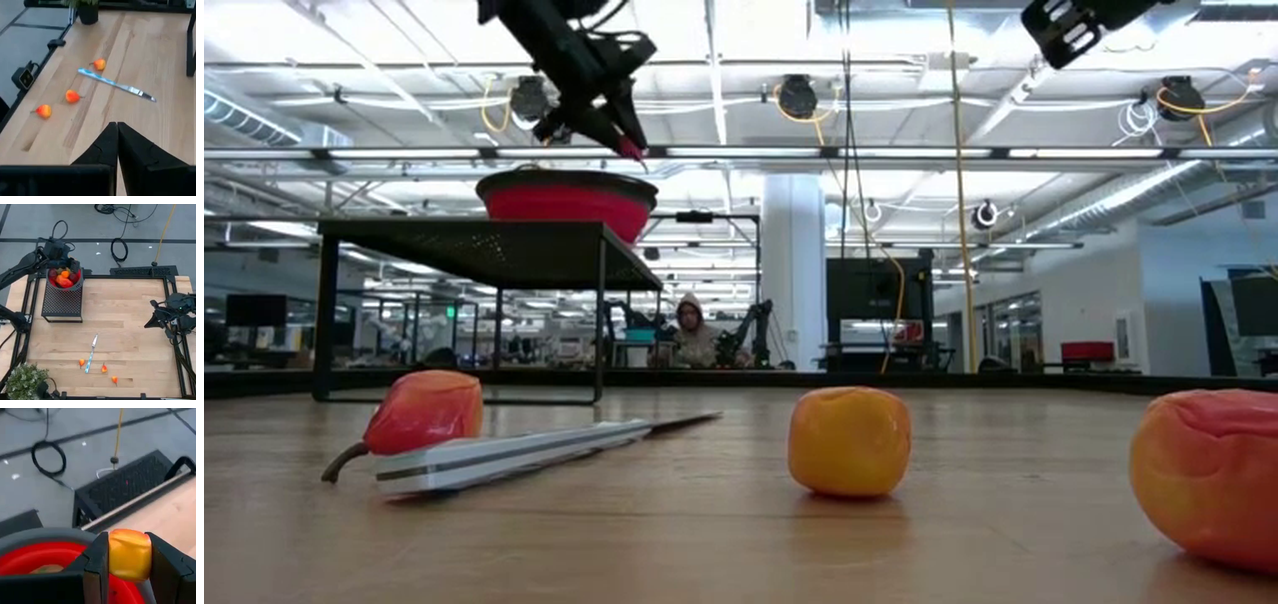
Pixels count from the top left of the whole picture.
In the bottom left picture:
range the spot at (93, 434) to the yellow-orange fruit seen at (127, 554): 2.0 m
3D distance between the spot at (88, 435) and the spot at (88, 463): 0.4 m
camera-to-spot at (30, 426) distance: 1.8 m
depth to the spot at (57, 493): 1.5 m
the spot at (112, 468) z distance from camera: 1.7 m
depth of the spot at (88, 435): 1.9 m
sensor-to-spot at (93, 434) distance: 1.9 m
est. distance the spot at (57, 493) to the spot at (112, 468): 0.6 m
